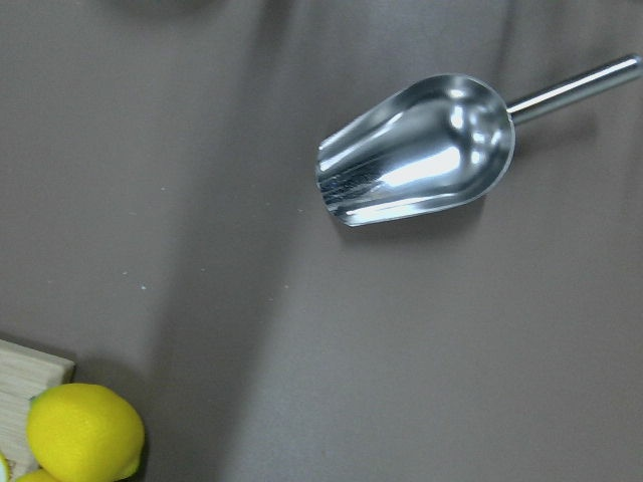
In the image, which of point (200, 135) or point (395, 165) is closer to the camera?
point (395, 165)

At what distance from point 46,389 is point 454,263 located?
1.118 feet

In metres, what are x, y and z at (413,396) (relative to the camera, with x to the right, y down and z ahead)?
(0.073, 0.126, 0.375)

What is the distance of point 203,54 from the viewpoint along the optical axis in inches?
15.35

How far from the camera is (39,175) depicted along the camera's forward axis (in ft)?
1.283

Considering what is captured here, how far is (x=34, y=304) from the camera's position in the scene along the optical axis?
38.7 cm

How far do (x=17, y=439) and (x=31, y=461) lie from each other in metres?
0.021

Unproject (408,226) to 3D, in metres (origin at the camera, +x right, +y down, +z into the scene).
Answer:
(0.070, -0.011, 0.378)

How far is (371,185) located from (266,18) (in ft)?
0.550

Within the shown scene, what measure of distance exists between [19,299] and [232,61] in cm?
26.7

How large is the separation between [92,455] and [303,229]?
0.223 m

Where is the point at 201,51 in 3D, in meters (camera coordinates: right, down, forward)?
(-0.102, -0.158, 0.390)

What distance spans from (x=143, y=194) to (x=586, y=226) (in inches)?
14.30

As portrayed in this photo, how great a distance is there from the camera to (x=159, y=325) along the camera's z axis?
0.383 metres

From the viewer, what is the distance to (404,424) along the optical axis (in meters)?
0.374

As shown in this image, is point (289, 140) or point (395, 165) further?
point (289, 140)

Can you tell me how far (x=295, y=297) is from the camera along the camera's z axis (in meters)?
0.380

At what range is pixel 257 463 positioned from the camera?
1.237 feet

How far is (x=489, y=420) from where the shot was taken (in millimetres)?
372

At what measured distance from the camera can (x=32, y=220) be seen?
0.390 metres
